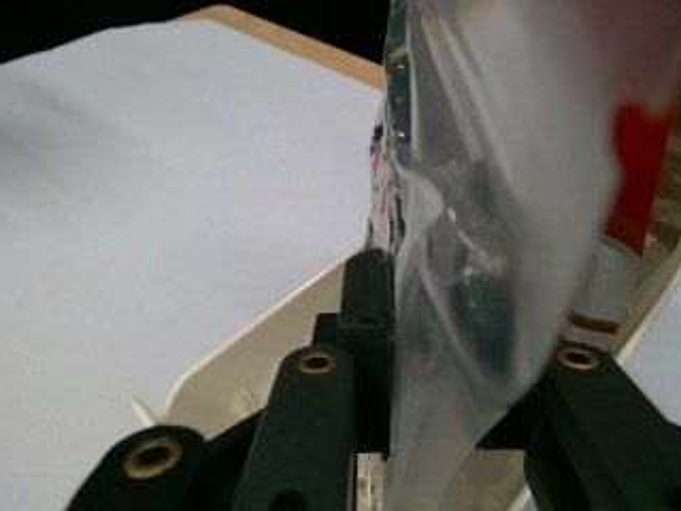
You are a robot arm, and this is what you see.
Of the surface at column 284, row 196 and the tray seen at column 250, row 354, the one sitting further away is the surface at column 284, row 196.
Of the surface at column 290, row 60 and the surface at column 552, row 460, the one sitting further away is the surface at column 290, row 60.
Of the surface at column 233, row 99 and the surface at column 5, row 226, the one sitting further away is the surface at column 233, row 99.
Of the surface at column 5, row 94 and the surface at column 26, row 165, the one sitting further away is the surface at column 5, row 94.
